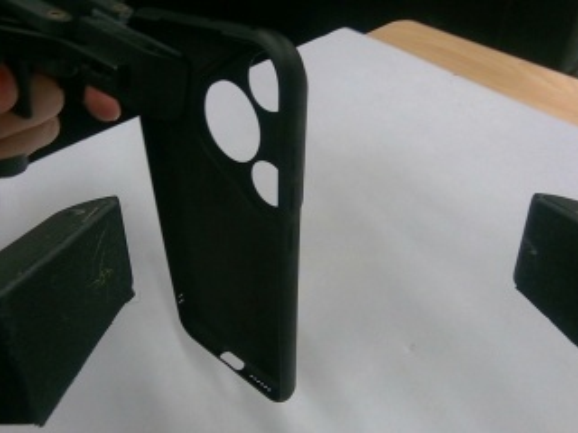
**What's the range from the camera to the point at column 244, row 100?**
The camera is 460 millimetres from the point at column 244, row 100.

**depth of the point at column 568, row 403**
Its depth is about 198 millimetres.

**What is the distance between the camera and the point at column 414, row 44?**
That's 523 millimetres.

